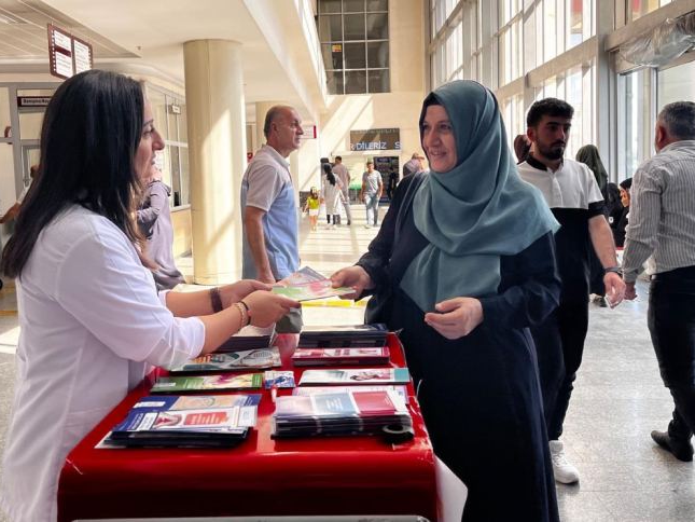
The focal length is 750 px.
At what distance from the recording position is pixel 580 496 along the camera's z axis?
10.6 feet

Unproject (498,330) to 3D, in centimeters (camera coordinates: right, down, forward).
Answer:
(41, 19, 205)

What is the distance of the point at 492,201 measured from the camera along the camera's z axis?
6.88ft

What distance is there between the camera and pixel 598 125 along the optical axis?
1056cm

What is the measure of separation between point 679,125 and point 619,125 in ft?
24.7

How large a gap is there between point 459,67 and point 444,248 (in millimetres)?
21150

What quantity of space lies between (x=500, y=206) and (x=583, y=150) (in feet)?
18.9

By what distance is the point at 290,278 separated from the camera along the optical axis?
233cm

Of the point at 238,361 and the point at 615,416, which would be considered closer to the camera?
the point at 238,361

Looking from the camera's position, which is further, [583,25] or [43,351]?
[583,25]

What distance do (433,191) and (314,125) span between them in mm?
23869

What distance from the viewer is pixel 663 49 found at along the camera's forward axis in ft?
26.4

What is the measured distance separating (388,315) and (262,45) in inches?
342

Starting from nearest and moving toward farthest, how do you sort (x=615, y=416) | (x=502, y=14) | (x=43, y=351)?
(x=43, y=351) < (x=615, y=416) < (x=502, y=14)

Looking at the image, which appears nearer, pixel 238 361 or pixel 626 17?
pixel 238 361

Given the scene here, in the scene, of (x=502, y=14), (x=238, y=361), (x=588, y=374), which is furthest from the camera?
(x=502, y=14)

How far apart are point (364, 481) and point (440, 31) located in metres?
25.6

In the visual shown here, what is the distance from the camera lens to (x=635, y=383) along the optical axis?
4.91 m

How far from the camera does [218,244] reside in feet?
32.9

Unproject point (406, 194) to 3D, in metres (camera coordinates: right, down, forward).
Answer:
(0.19, -0.21, 2.42)

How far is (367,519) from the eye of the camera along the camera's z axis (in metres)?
1.34

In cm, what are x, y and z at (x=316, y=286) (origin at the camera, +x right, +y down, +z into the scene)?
(-9, 7, 216)

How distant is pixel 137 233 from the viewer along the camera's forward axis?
1715 millimetres
